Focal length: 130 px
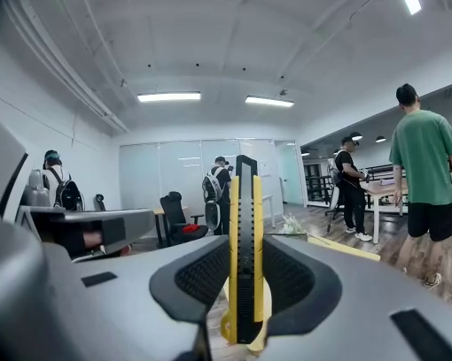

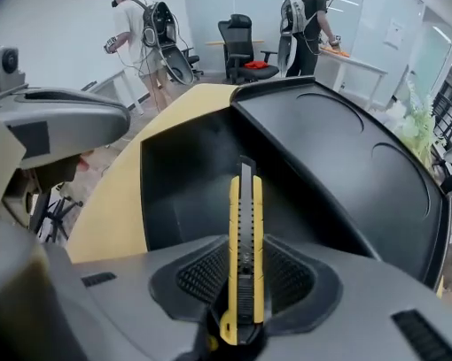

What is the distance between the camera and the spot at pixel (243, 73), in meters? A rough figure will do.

~1.2 meters

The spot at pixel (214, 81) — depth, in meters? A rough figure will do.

~2.4 meters

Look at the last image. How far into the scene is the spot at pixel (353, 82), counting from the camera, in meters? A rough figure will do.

~1.5 meters

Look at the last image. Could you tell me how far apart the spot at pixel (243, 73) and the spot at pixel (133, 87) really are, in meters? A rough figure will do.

~2.1 meters

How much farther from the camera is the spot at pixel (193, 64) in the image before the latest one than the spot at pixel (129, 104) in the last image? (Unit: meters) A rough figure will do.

0.3 meters

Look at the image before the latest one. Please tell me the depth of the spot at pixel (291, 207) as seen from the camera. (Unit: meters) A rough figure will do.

~4.5 meters

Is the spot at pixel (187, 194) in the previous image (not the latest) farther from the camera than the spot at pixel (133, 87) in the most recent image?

yes

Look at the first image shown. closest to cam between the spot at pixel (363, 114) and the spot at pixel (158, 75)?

the spot at pixel (363, 114)

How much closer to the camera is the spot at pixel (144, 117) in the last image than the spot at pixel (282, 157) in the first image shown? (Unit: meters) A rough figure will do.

2.8 meters

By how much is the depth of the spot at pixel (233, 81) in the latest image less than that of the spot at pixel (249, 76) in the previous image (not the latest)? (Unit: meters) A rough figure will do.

0.7 meters

